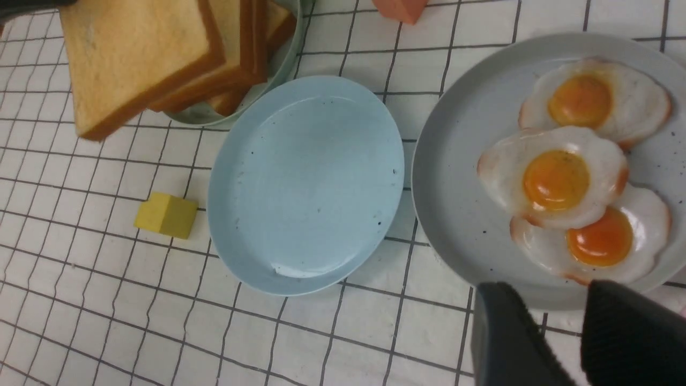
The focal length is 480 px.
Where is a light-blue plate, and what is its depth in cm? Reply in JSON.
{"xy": [308, 170], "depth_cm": 41.5}
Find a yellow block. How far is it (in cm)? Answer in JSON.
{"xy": [165, 216], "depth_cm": 43.6}
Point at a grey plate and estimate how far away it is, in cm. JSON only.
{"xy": [472, 118], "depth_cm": 35.9}
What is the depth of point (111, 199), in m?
0.53
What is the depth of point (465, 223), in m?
0.34
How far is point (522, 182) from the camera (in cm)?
31.6
